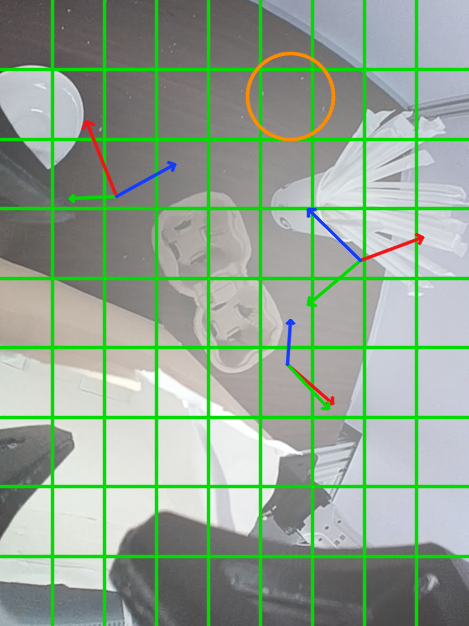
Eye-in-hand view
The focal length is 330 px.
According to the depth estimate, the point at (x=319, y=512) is 16 inches from the camera.
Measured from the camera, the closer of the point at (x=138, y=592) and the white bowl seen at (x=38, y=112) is the point at (x=138, y=592).
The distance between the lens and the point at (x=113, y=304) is 13 inches.
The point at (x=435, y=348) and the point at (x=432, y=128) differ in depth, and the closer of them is the point at (x=432, y=128).
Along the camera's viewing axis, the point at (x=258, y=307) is 16 inches out.
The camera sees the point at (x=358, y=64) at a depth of 17 inches.
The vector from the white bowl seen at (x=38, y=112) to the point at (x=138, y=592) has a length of 15 inches.
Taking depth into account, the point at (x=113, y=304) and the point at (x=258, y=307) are 7 inches apart.
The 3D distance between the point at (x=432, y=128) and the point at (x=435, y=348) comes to 16 inches.
